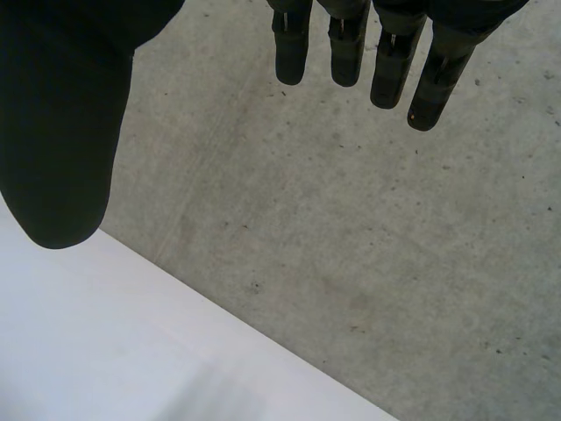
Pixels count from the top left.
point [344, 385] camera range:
66.2 cm
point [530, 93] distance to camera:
57.3 cm
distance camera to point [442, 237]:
61.6 cm
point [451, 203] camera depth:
60.9 cm
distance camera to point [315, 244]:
65.8 cm
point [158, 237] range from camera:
71.6 cm
